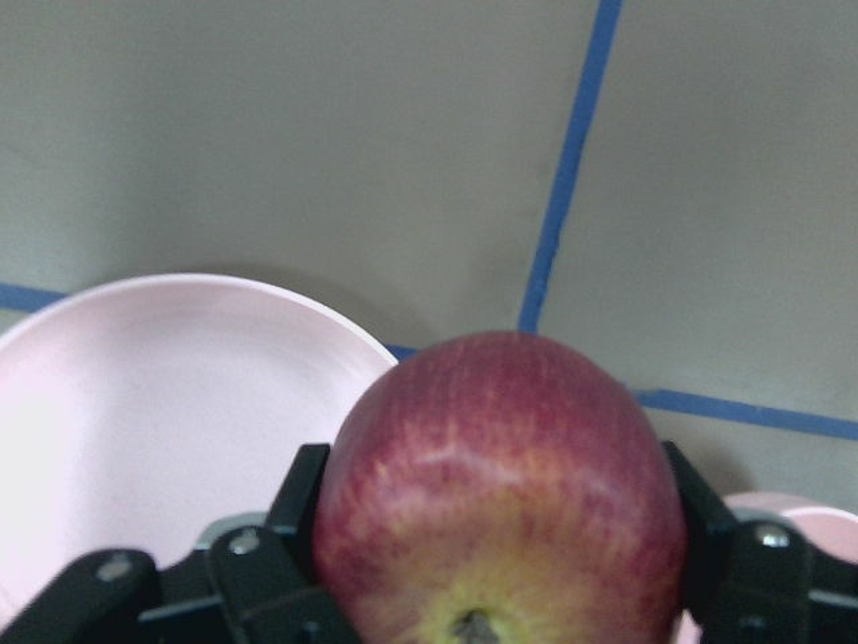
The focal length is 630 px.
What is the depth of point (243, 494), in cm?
26.5
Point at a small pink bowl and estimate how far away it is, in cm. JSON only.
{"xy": [829, 526], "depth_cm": 28.5}
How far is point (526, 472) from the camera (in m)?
0.11
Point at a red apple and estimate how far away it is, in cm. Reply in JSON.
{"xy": [499, 499], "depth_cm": 10.5}
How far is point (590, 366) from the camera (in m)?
0.13
